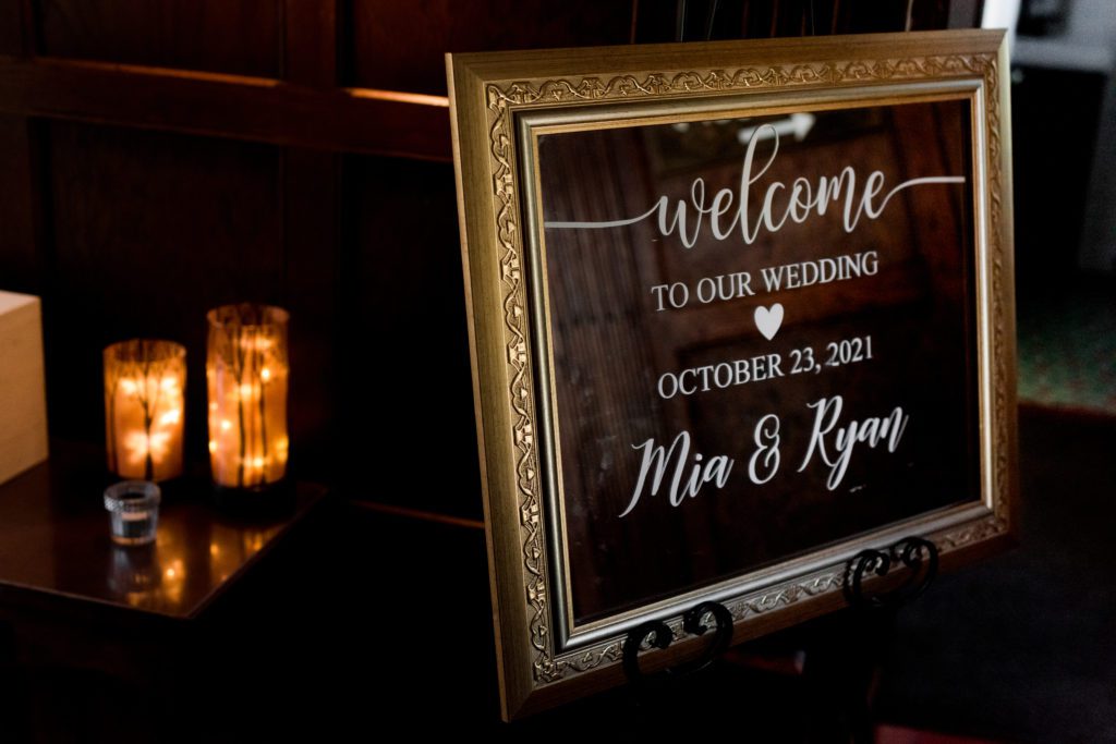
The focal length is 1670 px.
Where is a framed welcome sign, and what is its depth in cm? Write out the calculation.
Location: (728, 327)
Endpoints: (544, 706), (873, 37)
Size in pixels = √((873 - 544)² + (706 - 37)²) = 746 px
Real size ≈ 67.9 cm
Distance from the camera = focal length × real size / size in pixels = 1670 × 67.9 / 746 = 152.0 cm
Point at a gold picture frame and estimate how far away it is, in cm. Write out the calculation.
Location: (542, 354)
Endpoints: (513, 716), (853, 36)
Size in pixels = √((853 - 513)² + (716 - 36)²) = 760 px
Real size ≈ 66.7 cm
Distance from the camera = focal length × real size / size in pixels = 1670 × 66.7 / 760 = 146.6 cm
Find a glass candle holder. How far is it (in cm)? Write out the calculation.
Location: (247, 395)
Endpoints: (247, 304), (247, 489)
Size in pixels = 489 - 304 = 185 px
Real size ≈ 20.5 cm
Distance from the camera = focal length × real size / size in pixels = 1670 × 20.5 / 185 = 185.1 cm
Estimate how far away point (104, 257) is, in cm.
199.5
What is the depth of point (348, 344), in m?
1.963
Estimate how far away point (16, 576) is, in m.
1.708
